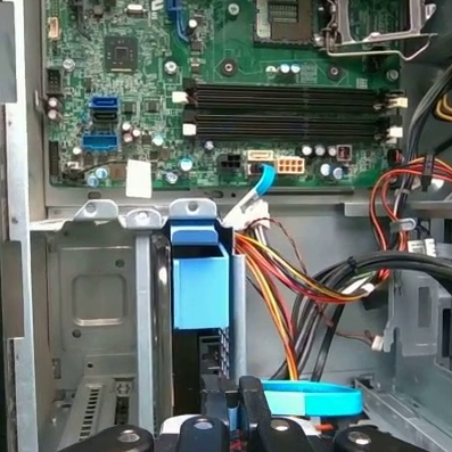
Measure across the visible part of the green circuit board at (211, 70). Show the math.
Real size ≈ 24.5 cm
Opposite edges: (46, 70), (397, 70)
Apparent size = 397 - 46 = 351 px
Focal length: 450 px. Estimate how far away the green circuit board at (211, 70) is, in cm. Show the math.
Distance from the camera = focal length * real size / apparent size = 450 * 24.5 / 351 = 31.4 cm
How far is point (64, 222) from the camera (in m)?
0.163
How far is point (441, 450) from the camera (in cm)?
24.0
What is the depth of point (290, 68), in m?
0.313
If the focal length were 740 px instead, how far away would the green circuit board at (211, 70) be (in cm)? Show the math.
Distance from the camera = focal length * real size / apparent size = 740 * 24.5 / 351 = 51.7 cm
